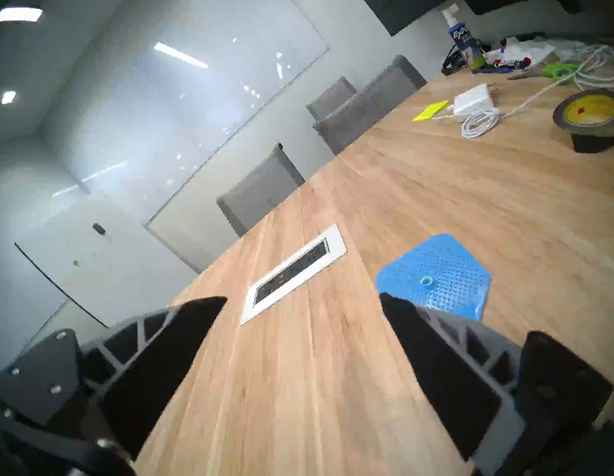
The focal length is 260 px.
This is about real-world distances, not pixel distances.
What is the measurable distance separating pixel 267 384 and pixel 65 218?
2652mm

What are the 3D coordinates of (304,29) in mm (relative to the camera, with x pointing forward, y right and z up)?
(2129, -13, 1959)

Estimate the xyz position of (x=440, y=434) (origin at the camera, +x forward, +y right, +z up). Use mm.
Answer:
(153, 93, -137)

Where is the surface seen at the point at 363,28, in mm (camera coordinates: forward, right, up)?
(2125, 540, 1982)

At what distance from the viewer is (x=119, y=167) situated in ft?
8.227

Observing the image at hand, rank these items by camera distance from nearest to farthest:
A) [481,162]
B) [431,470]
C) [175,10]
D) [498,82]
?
[431,470] < [481,162] < [498,82] < [175,10]

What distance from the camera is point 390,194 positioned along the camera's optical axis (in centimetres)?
45.3

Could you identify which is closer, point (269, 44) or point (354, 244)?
point (354, 244)

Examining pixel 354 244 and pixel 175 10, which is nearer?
pixel 354 244

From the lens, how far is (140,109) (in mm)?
2293

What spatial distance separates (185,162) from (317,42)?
1.781 meters

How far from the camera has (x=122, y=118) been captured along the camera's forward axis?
2.308 meters

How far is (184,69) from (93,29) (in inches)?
44.10

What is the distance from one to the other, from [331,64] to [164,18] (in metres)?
1.700

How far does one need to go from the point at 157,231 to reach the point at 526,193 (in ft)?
10.761

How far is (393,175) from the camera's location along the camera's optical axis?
0.497 meters

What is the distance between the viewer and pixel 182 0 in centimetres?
190.3

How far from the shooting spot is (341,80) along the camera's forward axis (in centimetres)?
226.4

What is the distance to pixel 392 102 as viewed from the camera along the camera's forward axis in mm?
933

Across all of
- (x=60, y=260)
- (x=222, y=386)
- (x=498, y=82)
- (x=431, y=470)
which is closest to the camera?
(x=431, y=470)

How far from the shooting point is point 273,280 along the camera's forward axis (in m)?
0.522

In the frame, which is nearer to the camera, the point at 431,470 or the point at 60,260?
the point at 431,470

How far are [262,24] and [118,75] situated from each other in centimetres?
153.9
